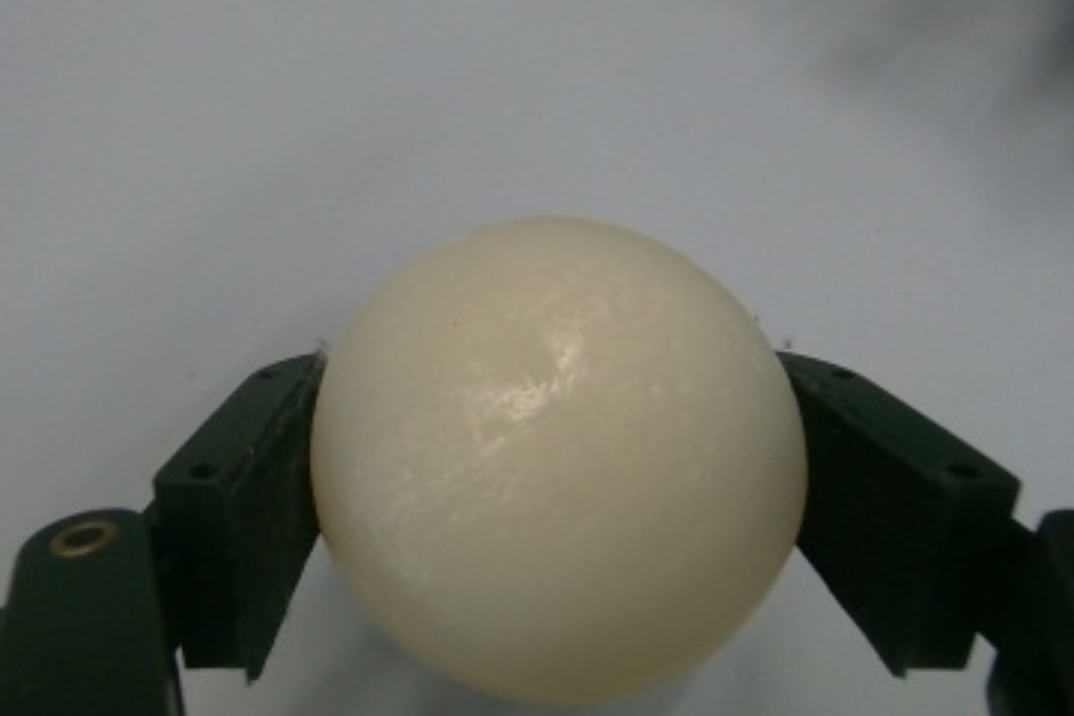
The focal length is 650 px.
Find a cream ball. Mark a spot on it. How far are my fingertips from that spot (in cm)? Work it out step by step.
Where the fingertips would meet: pixel (532, 401), depth: about 11.4 cm
Cream ball: pixel (559, 454), depth: about 7.2 cm
Forward = object depth - fingertip depth = 7.2 - 11.4 = -4.2 cm
Right of the fingertips: about 0.0 cm
Down from the fingertips: about 0.3 cm
Distance = sqrt(forward^2 + right^2 + down^2) = sqrt((-4.2)^2 + 0.0^2 + 0.3^2) = 4.2 cm
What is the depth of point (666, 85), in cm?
18.6
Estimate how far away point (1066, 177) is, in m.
0.18
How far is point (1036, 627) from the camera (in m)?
0.06
